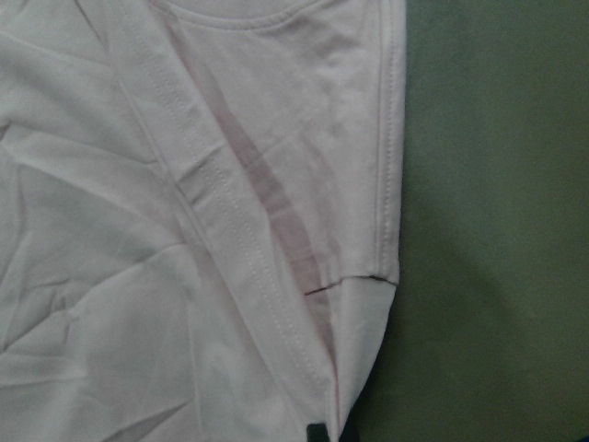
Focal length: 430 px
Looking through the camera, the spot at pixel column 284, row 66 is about 19.3 cm away.
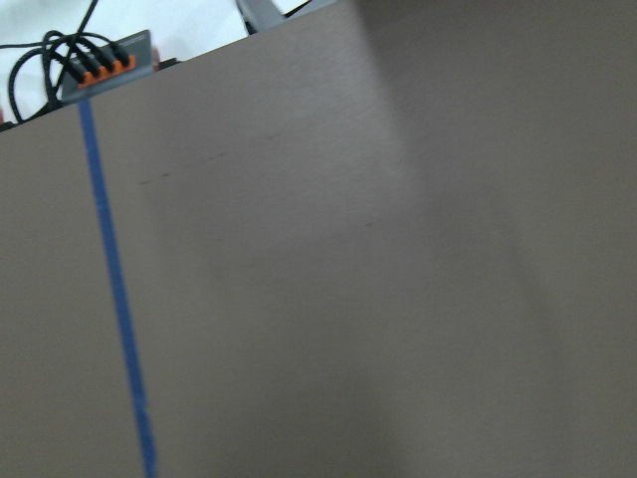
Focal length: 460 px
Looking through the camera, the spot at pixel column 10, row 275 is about 33.1 cm away.
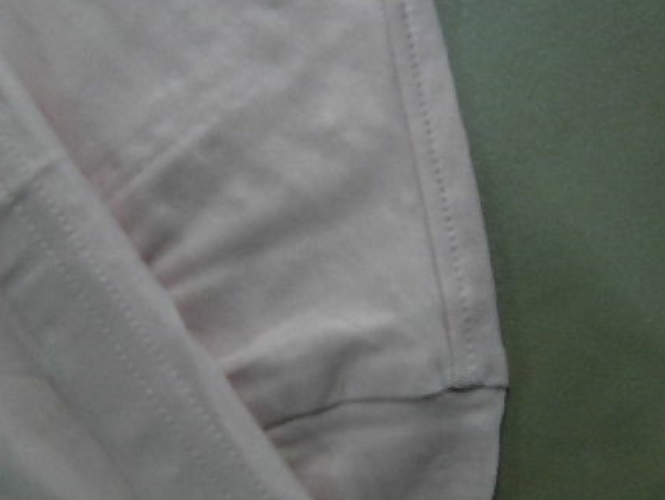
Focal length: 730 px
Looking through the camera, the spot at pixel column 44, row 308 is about 15.8 cm away.
